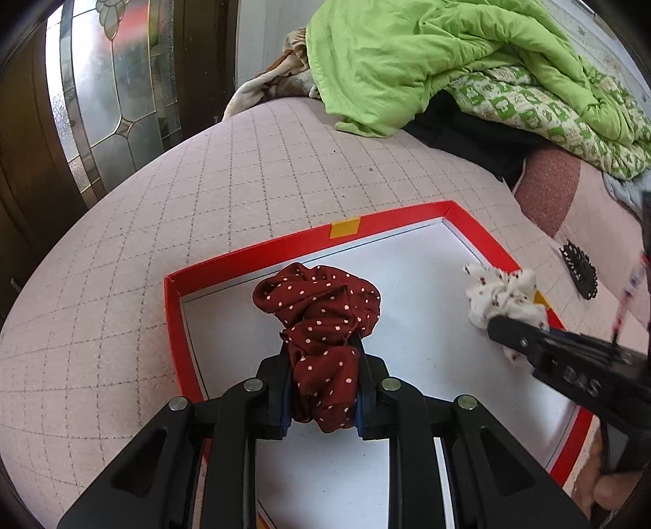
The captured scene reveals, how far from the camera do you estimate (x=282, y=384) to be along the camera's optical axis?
0.076 meters

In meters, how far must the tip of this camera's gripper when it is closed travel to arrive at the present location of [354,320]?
0.032

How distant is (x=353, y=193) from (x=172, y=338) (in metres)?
0.217

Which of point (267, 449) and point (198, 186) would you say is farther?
point (198, 186)

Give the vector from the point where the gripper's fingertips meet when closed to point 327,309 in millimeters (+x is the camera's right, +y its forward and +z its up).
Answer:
(2, -23, 19)

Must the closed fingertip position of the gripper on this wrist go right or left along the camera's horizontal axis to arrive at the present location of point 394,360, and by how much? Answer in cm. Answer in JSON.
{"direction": "right", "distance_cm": 4.3}

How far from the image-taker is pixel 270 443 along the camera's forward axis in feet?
0.346

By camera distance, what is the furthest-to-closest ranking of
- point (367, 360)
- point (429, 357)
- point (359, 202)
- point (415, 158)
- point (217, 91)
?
point (217, 91) → point (415, 158) → point (359, 202) → point (429, 357) → point (367, 360)

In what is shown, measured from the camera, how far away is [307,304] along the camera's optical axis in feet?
0.354

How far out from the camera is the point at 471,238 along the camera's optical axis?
22.2 centimetres

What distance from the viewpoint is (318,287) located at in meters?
0.112

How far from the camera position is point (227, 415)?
0.059 meters

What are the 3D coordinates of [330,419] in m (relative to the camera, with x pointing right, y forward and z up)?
(0.002, 0.078, -0.052)

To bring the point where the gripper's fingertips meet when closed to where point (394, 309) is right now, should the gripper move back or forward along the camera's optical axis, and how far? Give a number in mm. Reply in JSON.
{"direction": "forward", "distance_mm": 35}

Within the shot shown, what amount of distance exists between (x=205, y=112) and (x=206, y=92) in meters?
0.068

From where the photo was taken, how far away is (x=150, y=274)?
159mm

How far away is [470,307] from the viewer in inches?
6.30

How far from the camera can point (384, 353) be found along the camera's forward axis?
145 mm

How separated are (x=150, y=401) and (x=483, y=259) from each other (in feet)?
0.970

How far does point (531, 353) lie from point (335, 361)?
0.121 meters

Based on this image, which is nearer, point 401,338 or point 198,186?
point 401,338

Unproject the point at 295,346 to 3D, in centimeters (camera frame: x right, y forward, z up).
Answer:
(-1.1, 9.6, -2.9)

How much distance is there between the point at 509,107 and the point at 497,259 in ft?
1.030

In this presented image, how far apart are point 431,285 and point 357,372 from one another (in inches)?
5.00

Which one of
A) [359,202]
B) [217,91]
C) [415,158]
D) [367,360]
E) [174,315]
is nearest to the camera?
[367,360]

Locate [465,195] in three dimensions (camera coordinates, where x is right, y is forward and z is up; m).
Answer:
(0.192, 0.289, 0.105)

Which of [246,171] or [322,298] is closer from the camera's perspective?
[322,298]
